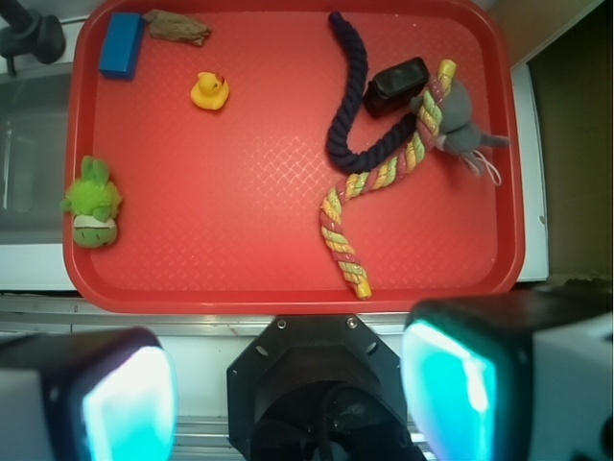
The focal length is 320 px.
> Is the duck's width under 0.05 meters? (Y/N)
Y
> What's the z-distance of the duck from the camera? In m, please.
0.275 meters
